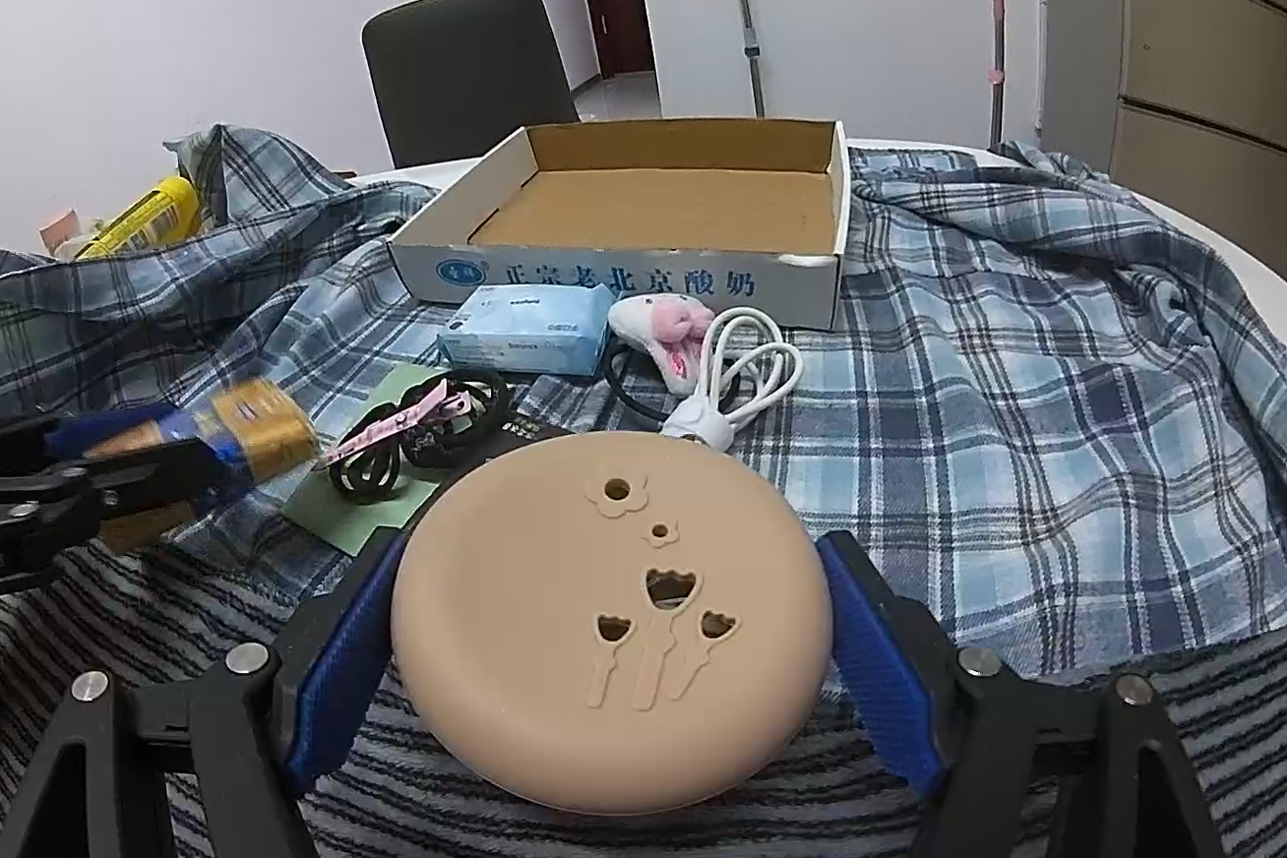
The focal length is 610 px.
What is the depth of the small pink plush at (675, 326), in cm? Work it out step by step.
Actual span ≈ 3.1 cm
Endpoints: (648, 353), (700, 303)
Span in the image = √((700 − 648)² + (353 − 303)²) = 72 px
Distance from the camera = focal length × actual span ÷ span in the image = 610 × 3.1 ÷ 72 = 26.3 cm
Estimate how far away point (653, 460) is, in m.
0.122
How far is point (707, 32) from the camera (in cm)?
125.3
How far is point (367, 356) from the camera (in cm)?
31.6
